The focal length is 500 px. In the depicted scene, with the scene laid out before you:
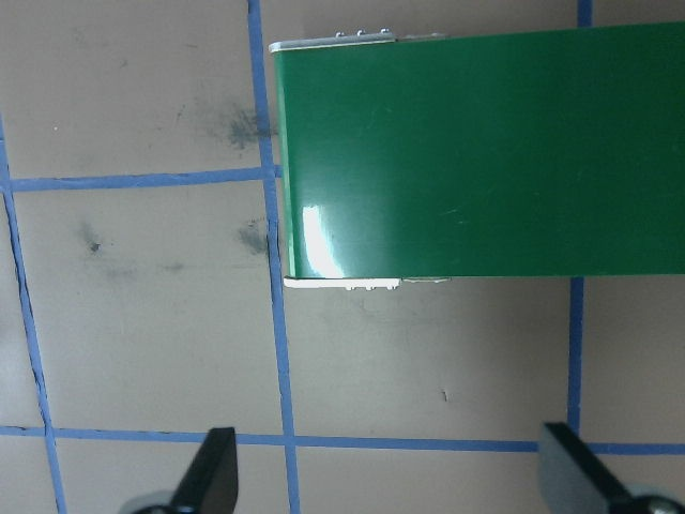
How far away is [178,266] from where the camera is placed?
429 mm

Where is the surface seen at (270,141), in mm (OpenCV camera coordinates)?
(-63, -90, 399)

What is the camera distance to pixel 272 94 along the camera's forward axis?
392 mm

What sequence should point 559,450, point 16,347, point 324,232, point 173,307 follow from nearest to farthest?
point 559,450 → point 324,232 → point 173,307 → point 16,347

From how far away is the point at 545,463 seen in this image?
0.141 m

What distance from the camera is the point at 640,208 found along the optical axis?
30.9 cm

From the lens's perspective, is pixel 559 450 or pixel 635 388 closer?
pixel 559 450

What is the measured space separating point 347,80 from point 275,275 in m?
0.175

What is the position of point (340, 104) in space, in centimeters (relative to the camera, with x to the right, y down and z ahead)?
(-0.5, -9.7, 32.0)

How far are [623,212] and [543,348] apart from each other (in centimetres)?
13.5

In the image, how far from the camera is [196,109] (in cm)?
40.3

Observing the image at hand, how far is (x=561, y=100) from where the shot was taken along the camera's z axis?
0.996ft

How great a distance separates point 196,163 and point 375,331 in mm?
204

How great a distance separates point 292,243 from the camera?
340 mm

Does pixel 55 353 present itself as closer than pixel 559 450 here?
No

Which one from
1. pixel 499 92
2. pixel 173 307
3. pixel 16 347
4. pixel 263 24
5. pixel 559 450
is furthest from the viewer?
pixel 16 347

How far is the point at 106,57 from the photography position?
0.406m

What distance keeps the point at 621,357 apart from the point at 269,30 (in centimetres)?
37.6

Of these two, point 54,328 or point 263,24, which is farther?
point 54,328

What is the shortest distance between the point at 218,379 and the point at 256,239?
5.26 inches

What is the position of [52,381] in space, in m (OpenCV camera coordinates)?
(-0.281, 0.121, 0.468)

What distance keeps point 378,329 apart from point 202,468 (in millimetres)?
300

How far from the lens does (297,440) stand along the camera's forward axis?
443 millimetres
